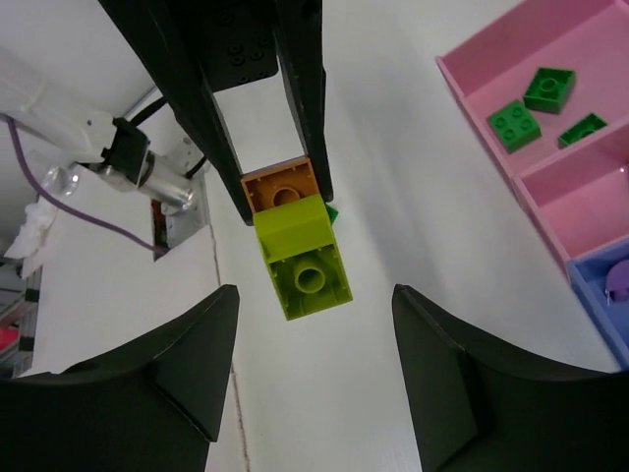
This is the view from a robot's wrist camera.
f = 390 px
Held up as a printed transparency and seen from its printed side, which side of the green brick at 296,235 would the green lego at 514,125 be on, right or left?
right
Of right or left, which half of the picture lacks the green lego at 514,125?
left
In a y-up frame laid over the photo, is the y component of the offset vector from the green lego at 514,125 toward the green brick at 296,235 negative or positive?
negative
